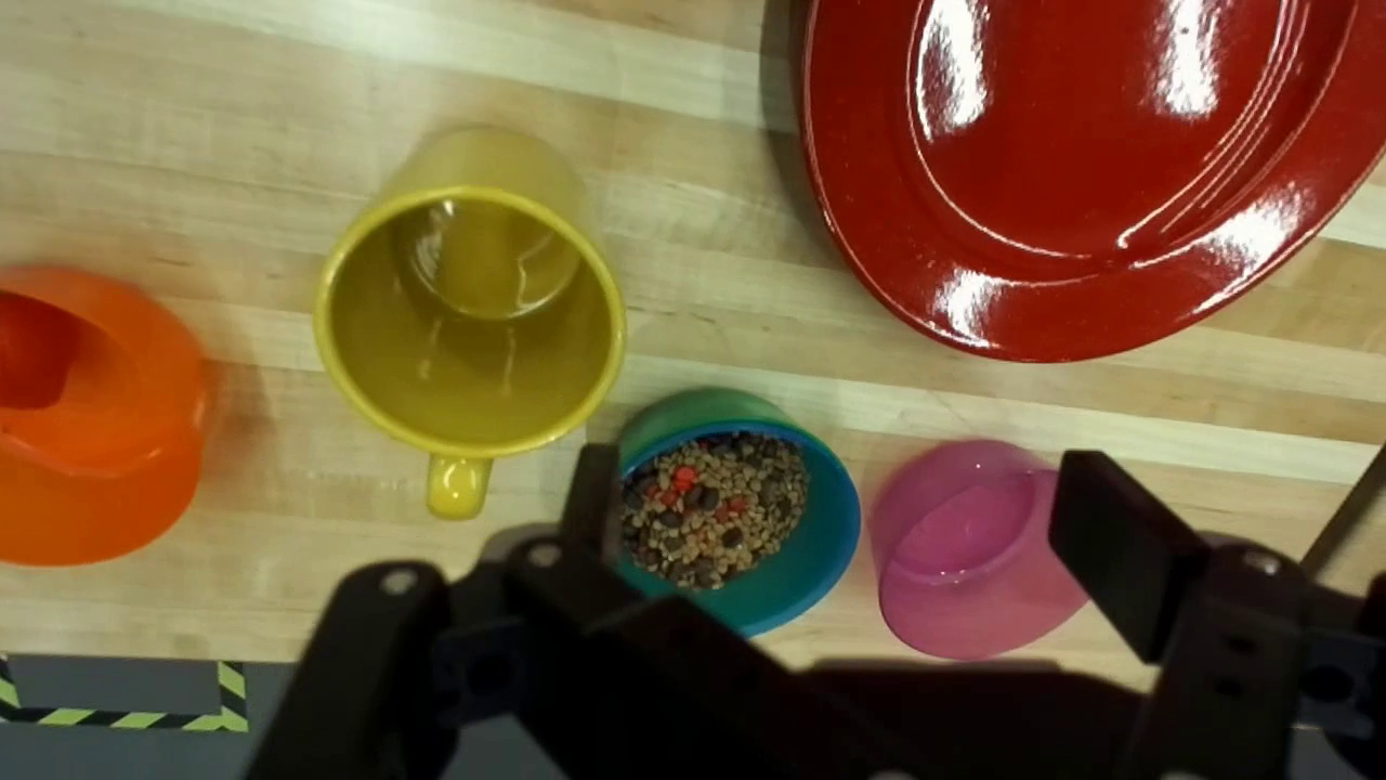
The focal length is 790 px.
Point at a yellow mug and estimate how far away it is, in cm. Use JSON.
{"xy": [469, 315], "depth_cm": 31.9}
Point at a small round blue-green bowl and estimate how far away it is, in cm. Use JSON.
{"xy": [767, 597], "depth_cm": 37.7}
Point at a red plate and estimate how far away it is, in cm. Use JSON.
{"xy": [1085, 155], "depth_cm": 33.5}
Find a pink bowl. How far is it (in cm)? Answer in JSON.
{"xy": [979, 588], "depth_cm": 44.0}
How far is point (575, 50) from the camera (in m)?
0.289
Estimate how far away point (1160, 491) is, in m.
0.442
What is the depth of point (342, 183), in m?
0.299
